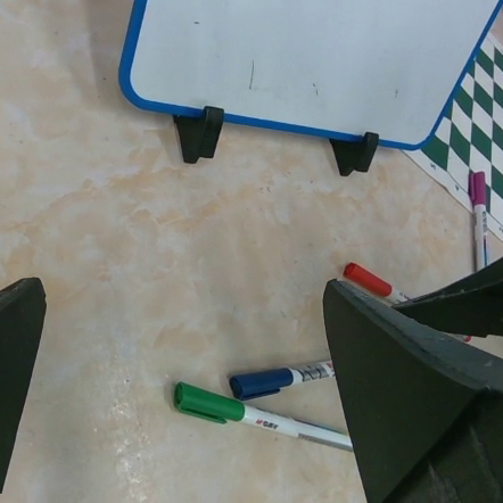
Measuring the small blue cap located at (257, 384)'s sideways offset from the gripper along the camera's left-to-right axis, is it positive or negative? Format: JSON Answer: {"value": "positive"}
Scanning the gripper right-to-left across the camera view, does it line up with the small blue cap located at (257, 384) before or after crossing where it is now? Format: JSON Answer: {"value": "before"}
